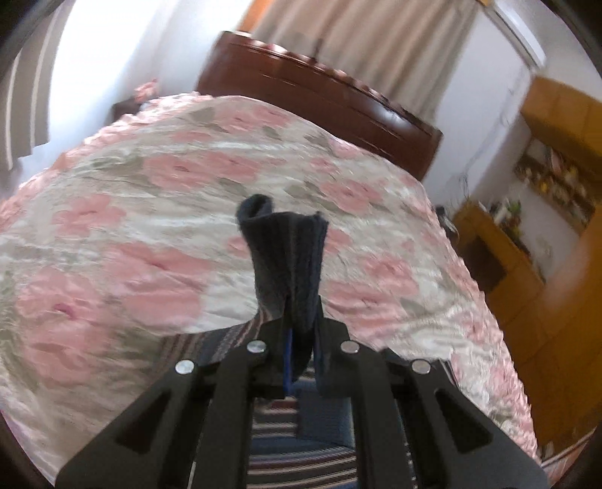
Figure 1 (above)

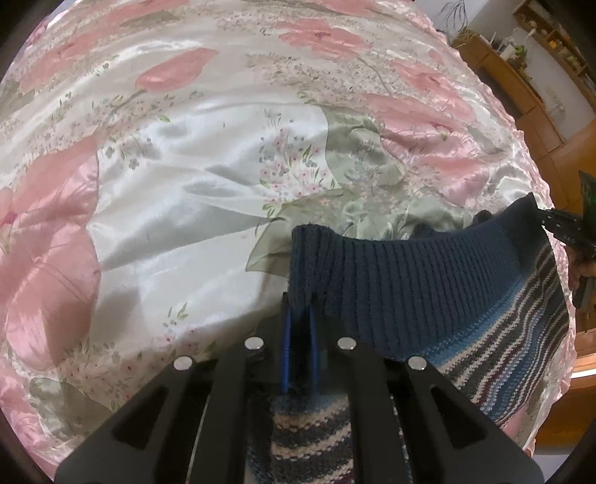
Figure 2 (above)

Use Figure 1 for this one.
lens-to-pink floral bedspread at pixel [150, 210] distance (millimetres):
421
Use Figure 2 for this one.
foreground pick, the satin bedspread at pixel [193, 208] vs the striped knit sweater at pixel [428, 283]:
satin bedspread
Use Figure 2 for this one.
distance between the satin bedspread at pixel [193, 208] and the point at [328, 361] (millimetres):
109
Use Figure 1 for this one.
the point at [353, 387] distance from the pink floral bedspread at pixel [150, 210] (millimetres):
518
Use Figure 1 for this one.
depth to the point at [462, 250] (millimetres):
1802
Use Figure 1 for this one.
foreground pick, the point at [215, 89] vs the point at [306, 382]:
point at [306, 382]
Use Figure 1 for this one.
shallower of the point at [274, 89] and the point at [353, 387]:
point at [353, 387]
